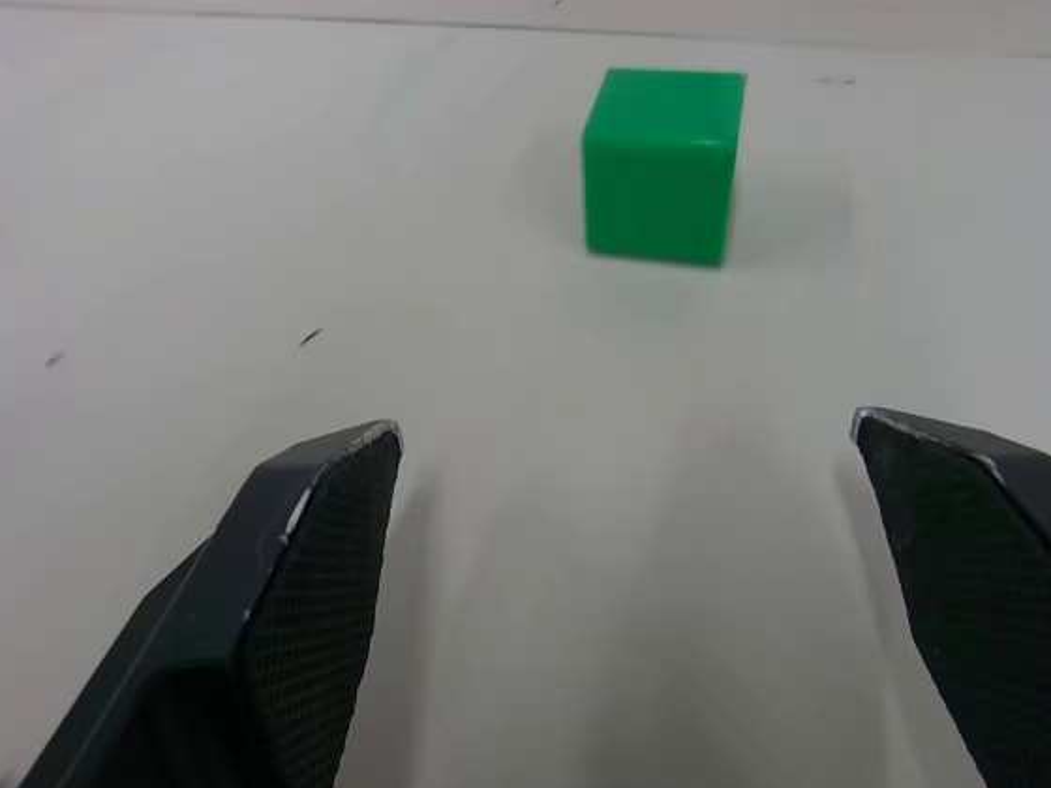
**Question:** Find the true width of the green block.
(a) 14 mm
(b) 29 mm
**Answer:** (b)

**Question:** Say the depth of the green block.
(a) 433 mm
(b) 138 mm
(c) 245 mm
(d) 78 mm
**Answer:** (b)

